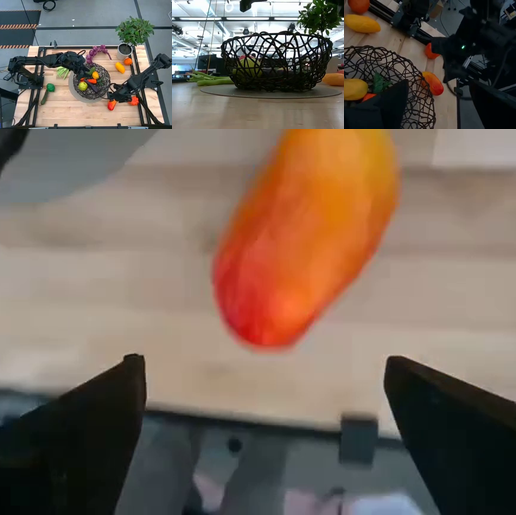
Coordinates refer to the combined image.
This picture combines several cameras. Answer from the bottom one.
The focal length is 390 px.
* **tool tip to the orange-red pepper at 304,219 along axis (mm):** 43
